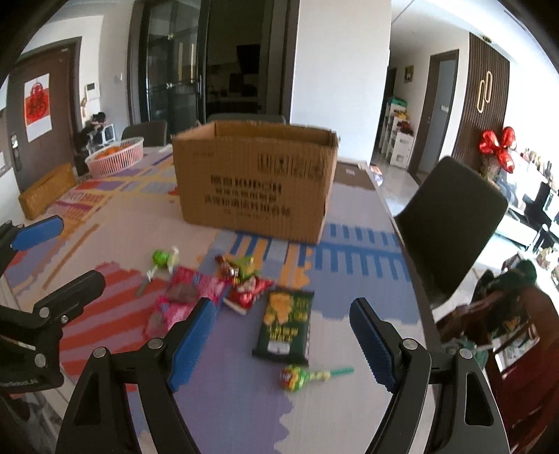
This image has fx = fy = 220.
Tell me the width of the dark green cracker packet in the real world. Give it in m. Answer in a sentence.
To fit around the dark green cracker packet, the fingers should spread 0.047 m.

